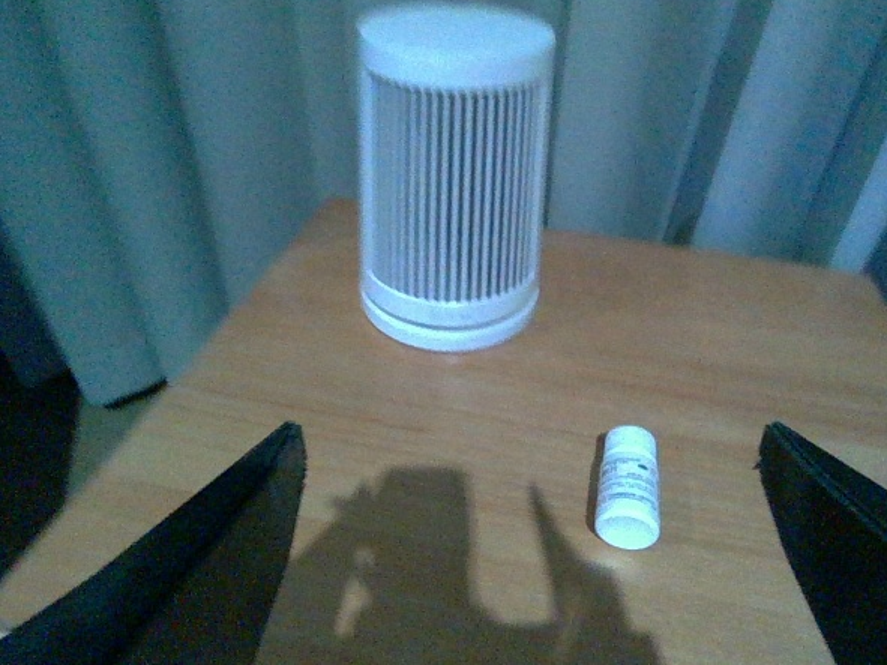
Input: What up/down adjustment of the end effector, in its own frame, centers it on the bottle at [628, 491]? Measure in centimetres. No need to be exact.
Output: It's 14 cm down in the gripper's frame.
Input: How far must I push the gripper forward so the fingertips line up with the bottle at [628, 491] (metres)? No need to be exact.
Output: 0.12 m ahead.
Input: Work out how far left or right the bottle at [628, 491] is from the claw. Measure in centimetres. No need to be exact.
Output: Close to 6 cm right.
